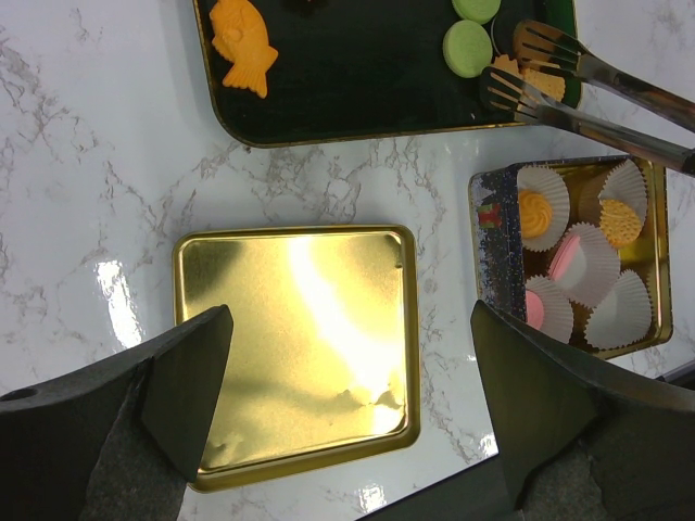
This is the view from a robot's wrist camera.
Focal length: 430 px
If an object sitting exactly at the photo's centre swapped places with the orange fish, which way would that object move, right or left?
A. right
B. left
B
Which edge of the image, left or right, is the orange fish closer to than the gripper is?
A. left
B. right
A
